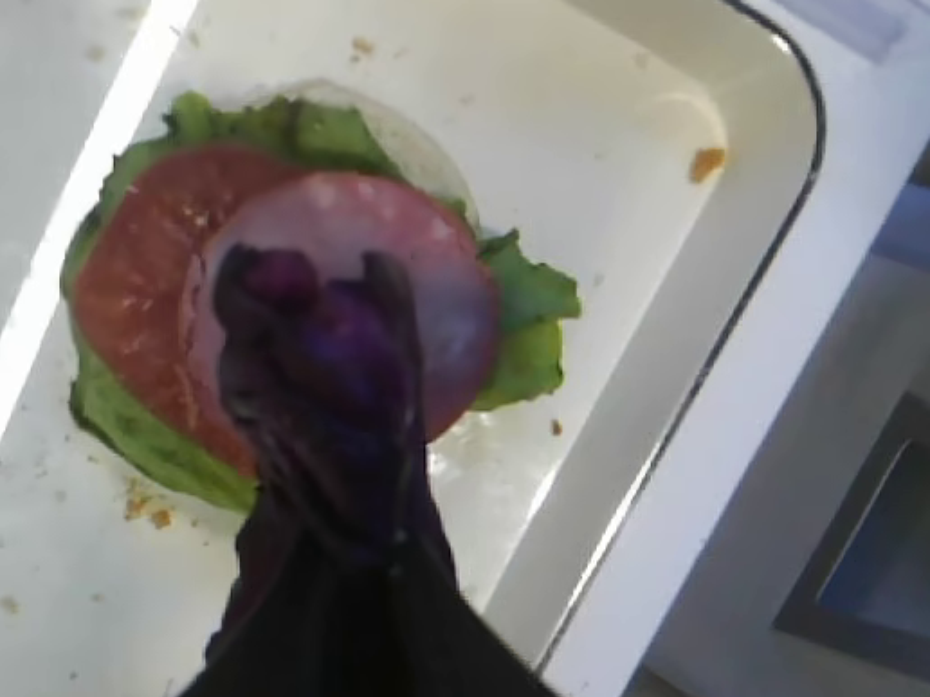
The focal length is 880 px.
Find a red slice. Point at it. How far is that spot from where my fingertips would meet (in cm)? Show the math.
Where the fingertips would meet: pixel (362, 594), depth ~ 12.1 cm
Red slice: pixel (130, 283), depth ~ 18.9 cm
Forward = object depth - fingertip depth = 18.9 - 12.1 = 6.8 cm
Right of the fingertips ~ -4.9 cm
Down from the fingertips ~ -5.1 cm
Straight-line distance = sqrt(forward**2 + right**2 + down**2) = sqrt(6.8**2 + (-4.9)**2 + (-5.1)**2) = 9.8 cm
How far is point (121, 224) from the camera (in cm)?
18.9
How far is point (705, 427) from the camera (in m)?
0.237
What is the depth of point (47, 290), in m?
0.212
